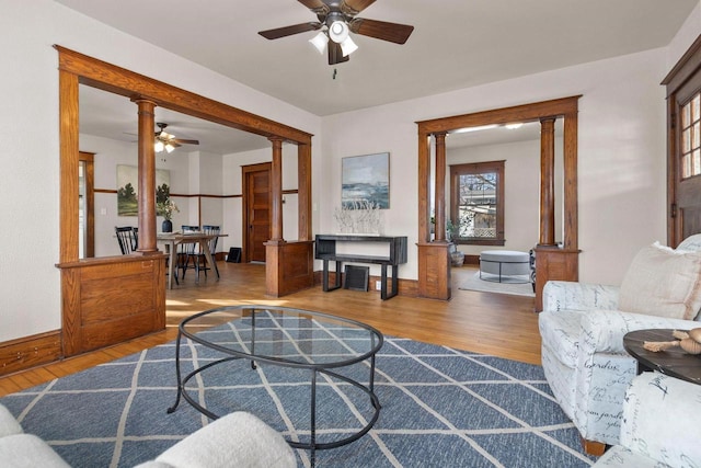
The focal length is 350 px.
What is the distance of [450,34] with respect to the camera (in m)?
3.07

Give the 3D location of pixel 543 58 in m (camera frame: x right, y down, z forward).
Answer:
(1.98, -1.79, 3.54)

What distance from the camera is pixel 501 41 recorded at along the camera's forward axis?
318 centimetres

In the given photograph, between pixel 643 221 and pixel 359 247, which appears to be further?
pixel 359 247

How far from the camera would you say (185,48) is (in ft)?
10.8

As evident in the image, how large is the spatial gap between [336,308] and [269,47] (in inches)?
110

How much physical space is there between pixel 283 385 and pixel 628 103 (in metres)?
4.15

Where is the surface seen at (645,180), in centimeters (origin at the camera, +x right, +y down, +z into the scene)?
(292, -53, 343)

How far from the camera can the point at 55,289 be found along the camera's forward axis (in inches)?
101

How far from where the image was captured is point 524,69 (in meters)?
3.79

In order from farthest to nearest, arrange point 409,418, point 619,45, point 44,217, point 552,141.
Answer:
point 552,141
point 619,45
point 44,217
point 409,418

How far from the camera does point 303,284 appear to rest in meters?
5.13

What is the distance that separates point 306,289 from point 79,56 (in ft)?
11.7

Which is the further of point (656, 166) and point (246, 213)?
point (246, 213)

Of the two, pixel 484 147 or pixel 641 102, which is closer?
pixel 641 102

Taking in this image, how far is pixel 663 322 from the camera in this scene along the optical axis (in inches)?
54.9

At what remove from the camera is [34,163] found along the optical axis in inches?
96.7

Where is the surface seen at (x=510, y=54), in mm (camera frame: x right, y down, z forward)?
(1594, -1785, 3441)

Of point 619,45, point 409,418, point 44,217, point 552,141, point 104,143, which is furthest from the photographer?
point 104,143

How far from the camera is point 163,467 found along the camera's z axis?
1.82 ft

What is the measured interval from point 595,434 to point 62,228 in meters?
3.49

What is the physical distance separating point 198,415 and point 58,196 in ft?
6.61

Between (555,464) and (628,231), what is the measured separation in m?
3.01
